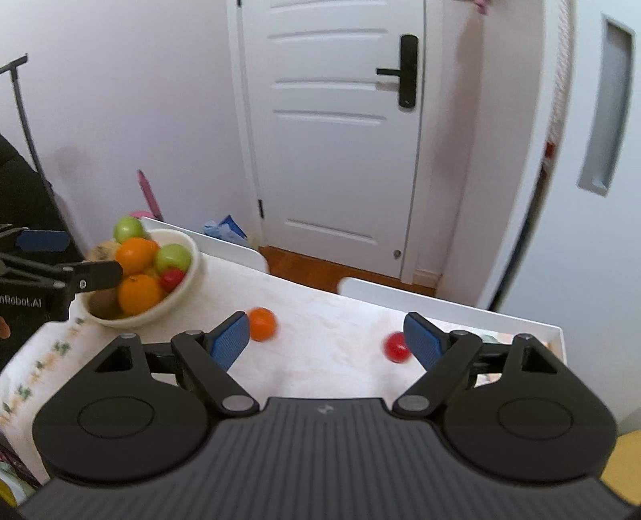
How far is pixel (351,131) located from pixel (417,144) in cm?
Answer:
around 26.4 cm
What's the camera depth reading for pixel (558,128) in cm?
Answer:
around 21.7 cm
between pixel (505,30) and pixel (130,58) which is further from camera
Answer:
pixel (130,58)
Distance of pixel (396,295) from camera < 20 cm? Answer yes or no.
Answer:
no
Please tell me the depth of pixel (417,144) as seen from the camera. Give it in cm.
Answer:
around 103.8 cm
